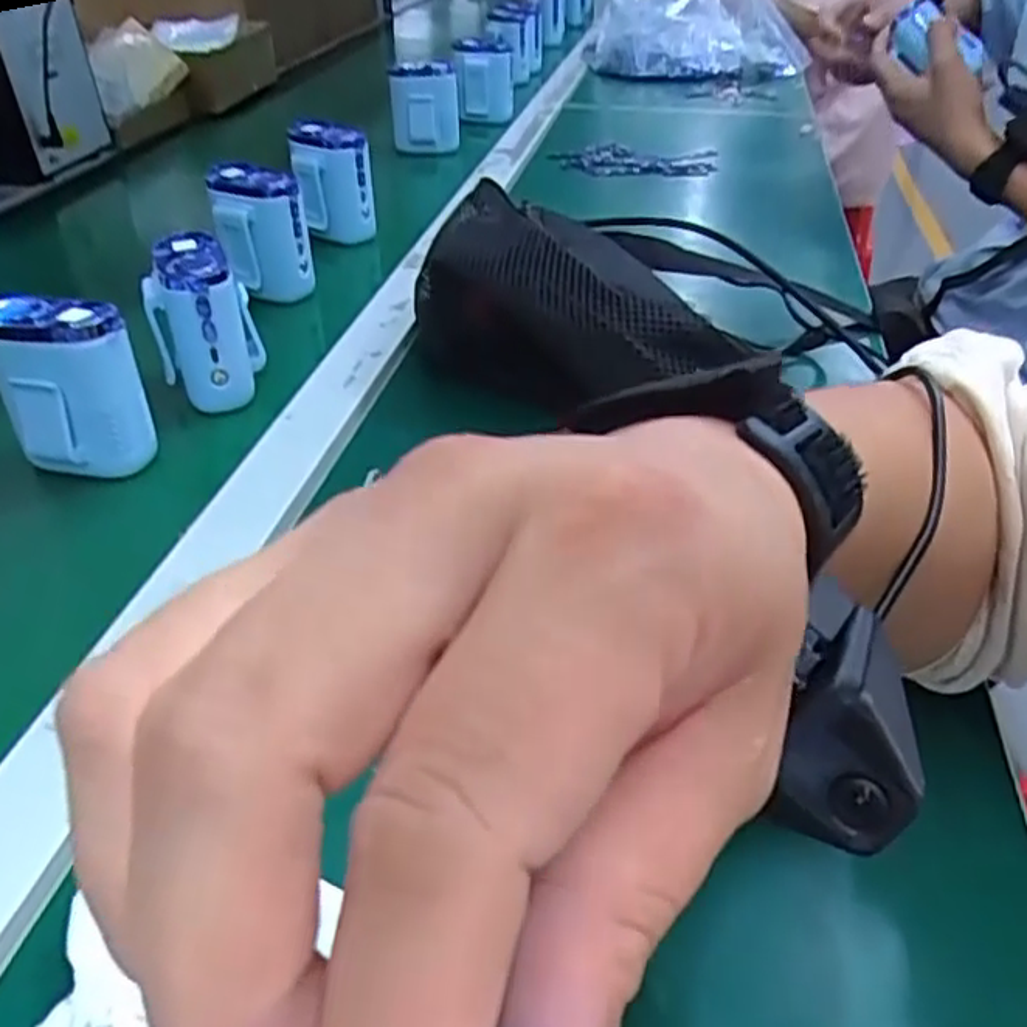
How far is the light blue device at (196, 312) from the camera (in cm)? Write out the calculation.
Endpoints: (174, 233), (230, 412)
Physical size ≈ 10.8 cm
Apparent size = √((230 − 174)² + (412 − 233)²) = 188 px
Focal length ≈ 880 px
Depth = focal length × physical size ÷ apparent size = 880 × 10.8 ÷ 188 = 50.6 cm
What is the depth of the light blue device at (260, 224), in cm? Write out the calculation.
Endpoints: (247, 162), (276, 303)
Physical size ≈ 10.1 cm
Apparent size = √((276 − 247)² + (303 − 162)²) = 144 px
Depth = focal length × physical size ÷ apparent size = 880 × 10.1 ÷ 144 = 61.7 cm
